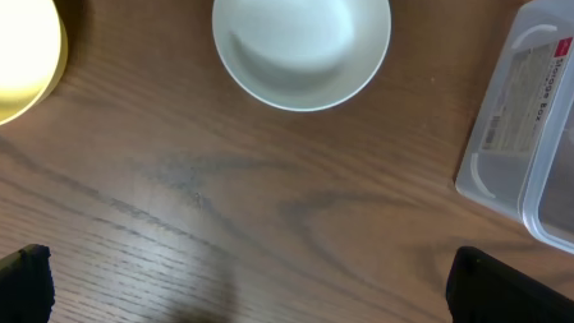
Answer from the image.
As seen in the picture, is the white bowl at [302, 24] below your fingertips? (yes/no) No.
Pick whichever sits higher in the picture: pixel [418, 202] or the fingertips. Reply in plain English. In the picture, pixel [418, 202] appears higher than the fingertips.
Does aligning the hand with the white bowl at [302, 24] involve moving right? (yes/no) yes
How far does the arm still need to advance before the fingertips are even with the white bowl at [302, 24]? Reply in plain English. Projected onto the approach axis, the distance from the fingertips to the white bowl at [302, 24] comes to 10 inches.
